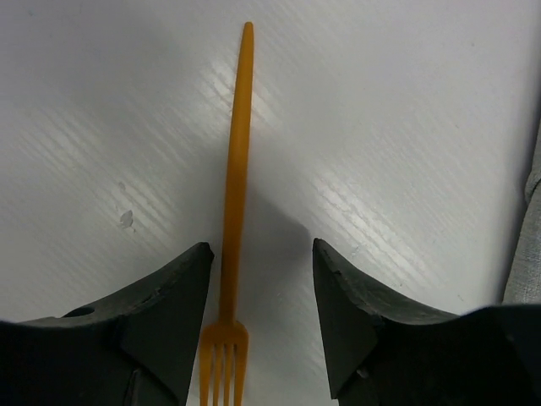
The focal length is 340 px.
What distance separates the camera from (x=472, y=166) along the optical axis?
16.3 cm

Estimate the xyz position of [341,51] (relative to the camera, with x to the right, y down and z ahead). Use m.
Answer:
(0.030, -0.068, 0.147)

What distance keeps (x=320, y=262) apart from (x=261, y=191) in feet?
0.16

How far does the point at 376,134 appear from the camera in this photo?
0.15m

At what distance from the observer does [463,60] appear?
0.505 feet

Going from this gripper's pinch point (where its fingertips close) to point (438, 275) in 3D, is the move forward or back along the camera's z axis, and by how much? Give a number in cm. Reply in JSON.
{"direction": "forward", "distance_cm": 2.2}

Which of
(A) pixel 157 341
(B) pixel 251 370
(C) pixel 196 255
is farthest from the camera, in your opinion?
(B) pixel 251 370

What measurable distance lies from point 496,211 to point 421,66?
0.08 m

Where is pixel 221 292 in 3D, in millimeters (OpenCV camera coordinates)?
(-24, 40, 154)

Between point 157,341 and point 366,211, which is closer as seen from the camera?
point 157,341

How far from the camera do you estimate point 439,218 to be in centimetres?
16.6

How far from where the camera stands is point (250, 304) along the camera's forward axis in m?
0.16

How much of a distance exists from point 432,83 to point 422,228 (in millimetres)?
69

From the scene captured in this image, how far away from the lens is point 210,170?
14.8cm

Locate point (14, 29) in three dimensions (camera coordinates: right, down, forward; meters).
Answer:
(-0.100, -0.069, 0.129)

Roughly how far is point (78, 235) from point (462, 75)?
19.0 centimetres

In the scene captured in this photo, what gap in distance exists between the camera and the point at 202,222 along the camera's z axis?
0.496 ft

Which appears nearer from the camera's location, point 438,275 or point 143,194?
point 143,194

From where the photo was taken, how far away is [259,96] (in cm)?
14.5

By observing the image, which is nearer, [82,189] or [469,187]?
[82,189]

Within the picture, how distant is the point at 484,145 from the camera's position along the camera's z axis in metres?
0.16

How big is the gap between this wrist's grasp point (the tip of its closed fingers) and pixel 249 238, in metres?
0.009

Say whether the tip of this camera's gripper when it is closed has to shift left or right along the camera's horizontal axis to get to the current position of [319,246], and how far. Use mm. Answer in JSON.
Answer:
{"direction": "right", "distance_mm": 24}

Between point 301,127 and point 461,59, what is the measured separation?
8.2 centimetres

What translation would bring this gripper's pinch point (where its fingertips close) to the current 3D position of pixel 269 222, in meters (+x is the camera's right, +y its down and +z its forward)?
(0.004, -0.012, 0.006)

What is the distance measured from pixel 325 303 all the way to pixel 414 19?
0.431 ft

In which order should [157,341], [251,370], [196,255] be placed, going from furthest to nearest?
[251,370], [196,255], [157,341]
